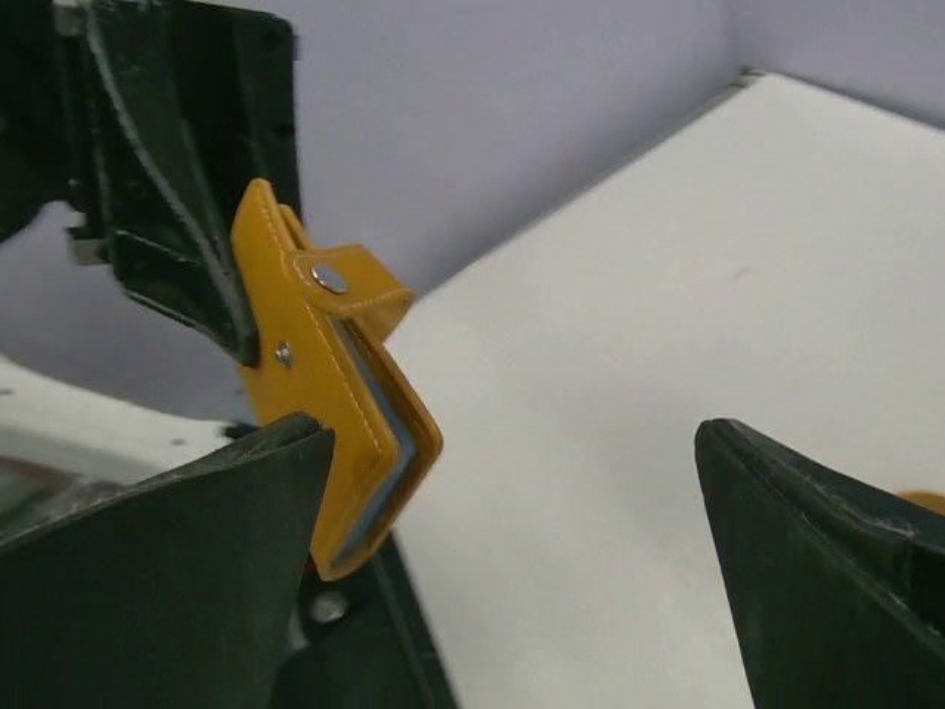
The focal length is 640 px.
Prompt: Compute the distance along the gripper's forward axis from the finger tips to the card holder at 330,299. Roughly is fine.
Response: approximately 37 millimetres

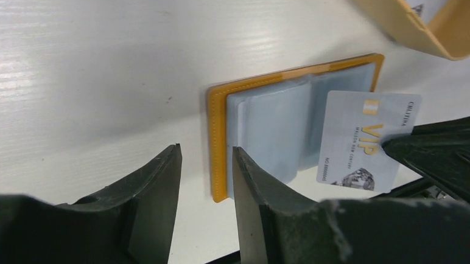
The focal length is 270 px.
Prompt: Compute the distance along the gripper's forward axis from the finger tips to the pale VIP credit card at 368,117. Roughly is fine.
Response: approximately 32 millimetres

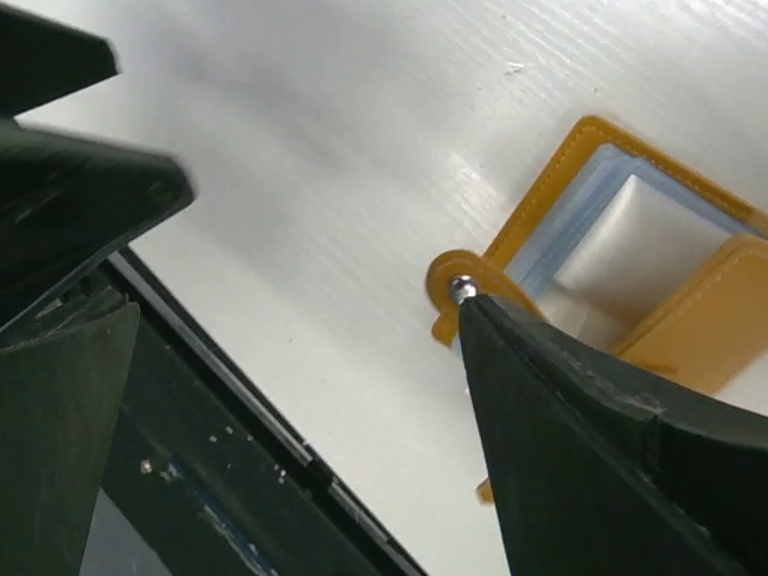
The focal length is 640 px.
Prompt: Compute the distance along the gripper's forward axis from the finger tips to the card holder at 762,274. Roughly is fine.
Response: approximately 23 millimetres

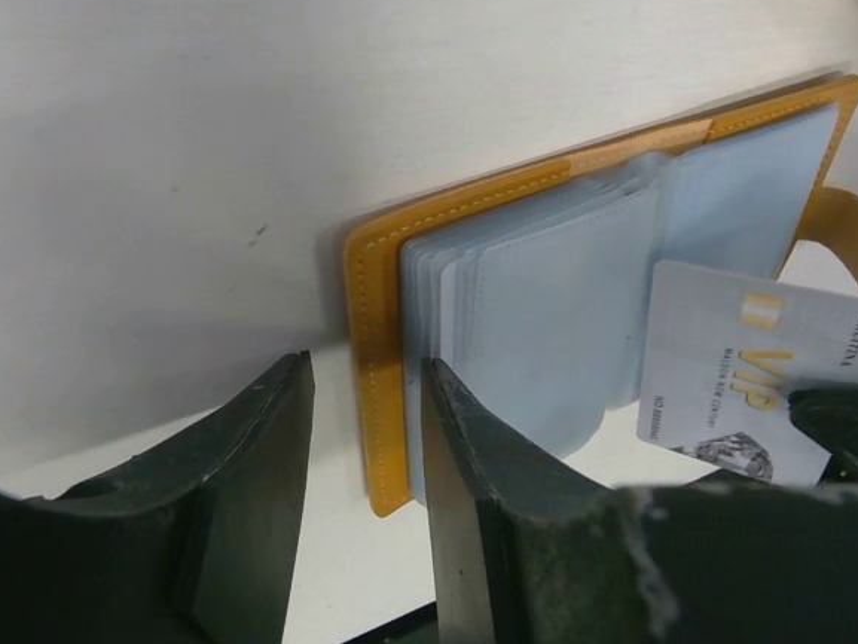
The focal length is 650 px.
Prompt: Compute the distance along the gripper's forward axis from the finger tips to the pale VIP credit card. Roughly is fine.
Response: approximately 19 millimetres

